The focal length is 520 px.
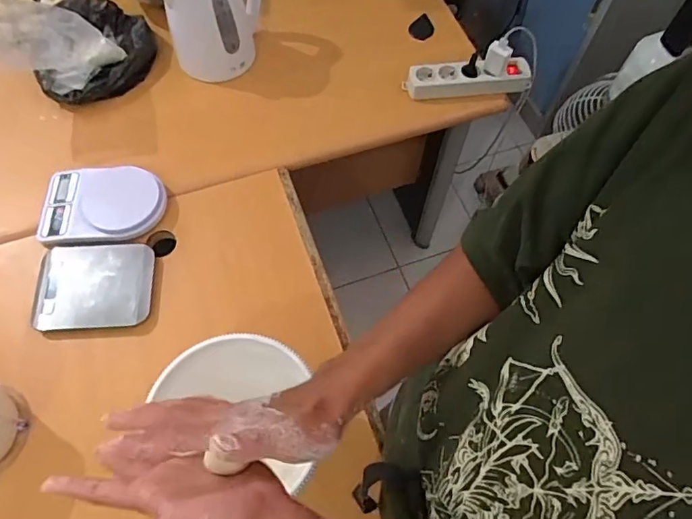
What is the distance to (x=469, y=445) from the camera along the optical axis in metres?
0.382

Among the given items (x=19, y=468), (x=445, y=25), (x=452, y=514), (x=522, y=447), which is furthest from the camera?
(x=445, y=25)

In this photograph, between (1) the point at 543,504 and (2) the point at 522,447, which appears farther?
(2) the point at 522,447

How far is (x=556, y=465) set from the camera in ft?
1.012

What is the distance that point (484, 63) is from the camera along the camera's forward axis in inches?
38.09

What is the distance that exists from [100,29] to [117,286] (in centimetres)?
53.2

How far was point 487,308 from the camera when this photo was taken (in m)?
0.433

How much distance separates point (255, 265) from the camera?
0.897 meters

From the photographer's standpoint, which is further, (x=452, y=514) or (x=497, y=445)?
(x=452, y=514)

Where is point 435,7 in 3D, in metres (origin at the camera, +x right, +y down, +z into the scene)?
(0.192, -0.543, 1.109)

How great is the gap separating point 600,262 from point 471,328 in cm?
15.1

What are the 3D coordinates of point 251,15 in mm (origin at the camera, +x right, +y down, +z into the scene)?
(-181, -467, 985)

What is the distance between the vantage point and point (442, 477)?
0.420 meters

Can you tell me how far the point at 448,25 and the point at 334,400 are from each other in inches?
37.25

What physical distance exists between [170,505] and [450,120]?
2.795 ft

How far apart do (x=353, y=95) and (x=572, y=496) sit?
873 millimetres

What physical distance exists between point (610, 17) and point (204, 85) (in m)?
1.289

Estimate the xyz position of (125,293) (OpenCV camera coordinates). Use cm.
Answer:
(-33.8, 5.2, 79.1)

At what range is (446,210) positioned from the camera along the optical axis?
5.432ft

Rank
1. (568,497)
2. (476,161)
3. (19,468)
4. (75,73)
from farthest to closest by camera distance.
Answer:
(476,161), (75,73), (19,468), (568,497)

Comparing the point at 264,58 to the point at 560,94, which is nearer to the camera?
the point at 264,58

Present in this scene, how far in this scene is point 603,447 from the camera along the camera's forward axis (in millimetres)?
274

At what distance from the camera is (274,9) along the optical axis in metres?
1.073
